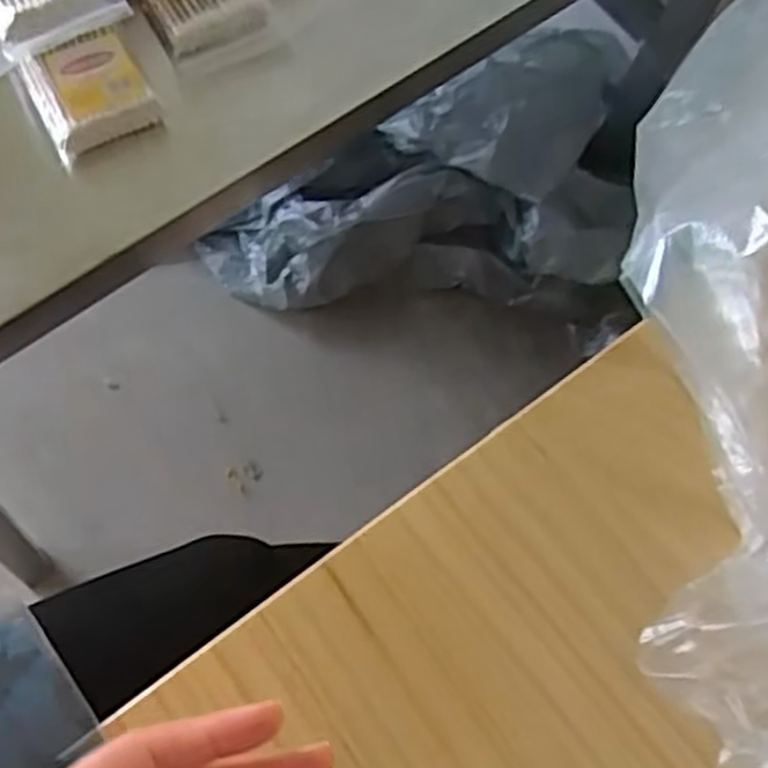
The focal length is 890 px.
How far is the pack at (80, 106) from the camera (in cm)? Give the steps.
Edges: (67, 41), (117, 142)
Real size ≈ 5.8 cm
Size in the image = √((117 − 67)² + (142 − 41)²) = 113 px
Depth = focal length × real size / size in the image = 890 × 5.8 / 113 = 45.7 cm
